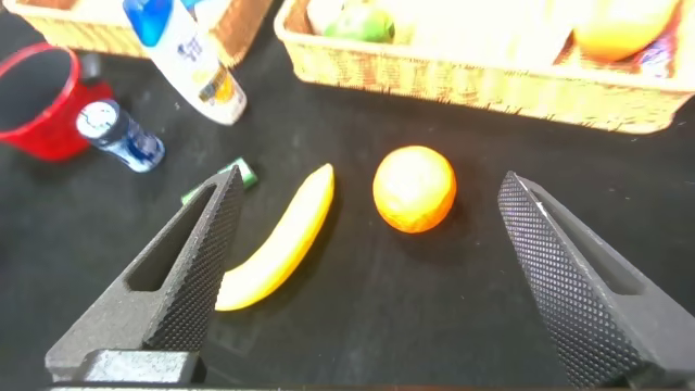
Input: Which side of the image would the orange near x=416, y=178 move toward on its way to the banana, the left or the right?
Output: Left.
Input: Is the orange near x=416, y=178 too wide relative to a 0.1 m gripper opening? Answer yes or no.
Output: No.
Input: Which way, up or down in the image, would the orange near x=416, y=178 have to slide to end up at the banana?
Output: Down.
